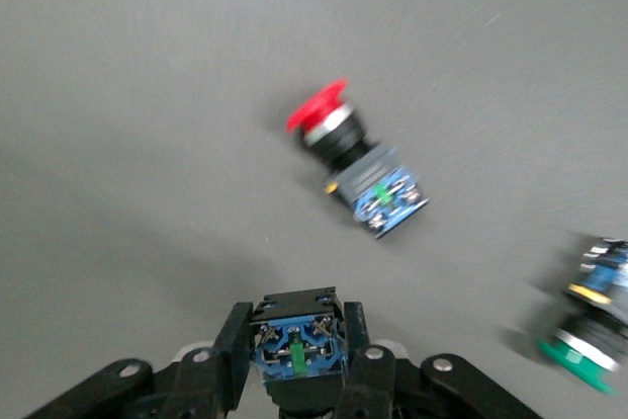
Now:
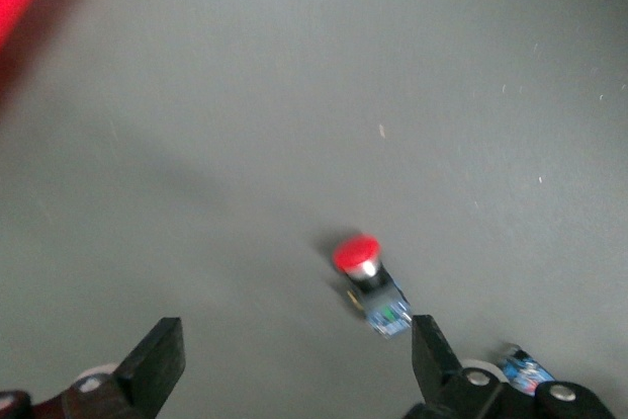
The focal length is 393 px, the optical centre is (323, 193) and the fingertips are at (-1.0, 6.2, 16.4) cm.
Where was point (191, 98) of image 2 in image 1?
out of view
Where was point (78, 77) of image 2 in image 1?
out of view
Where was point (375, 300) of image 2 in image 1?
[359, 177]
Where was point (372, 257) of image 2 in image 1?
[338, 101]
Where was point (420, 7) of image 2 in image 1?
out of view
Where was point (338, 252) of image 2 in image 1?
[293, 117]
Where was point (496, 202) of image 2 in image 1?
[520, 15]
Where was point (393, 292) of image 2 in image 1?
[384, 159]
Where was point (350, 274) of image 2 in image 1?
[308, 138]
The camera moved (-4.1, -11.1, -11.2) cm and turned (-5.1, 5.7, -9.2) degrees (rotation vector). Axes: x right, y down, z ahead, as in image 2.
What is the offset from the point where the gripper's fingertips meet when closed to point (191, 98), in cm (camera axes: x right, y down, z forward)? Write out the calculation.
Match in image 1: out of view, so can't triangulate
Depth by eye ≈ 30.0 cm
Right of the camera = (x - centre x) * depth / focal length = (191 - 323) * 30.0 / 393 = -10.1 cm
Down from the camera = (y - centre y) * depth / focal length = (98 - 193) * 30.0 / 393 = -7.3 cm
From the fingertips = (right, down, depth) - fingertips = (-10.1, -7.3, 30.0) - (-1.0, 6.2, 16.4) = (-9.1, -13.5, 13.6) cm
Is that point where the fingertips would close? no
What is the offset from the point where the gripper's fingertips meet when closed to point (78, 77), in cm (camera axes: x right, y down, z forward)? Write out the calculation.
Match in image 1: out of view, so can't triangulate
Depth by eye ≈ 29.1 cm
Right of the camera ≈ -18.4 cm
Down from the camera ≈ -8.7 cm
From the fingertips = (right, down, depth) - fingertips = (-18.4, -8.7, 29.1) - (-1.0, 6.2, 16.4) = (-17.4, -14.9, 12.7) cm
Is that point where the fingertips would close? no
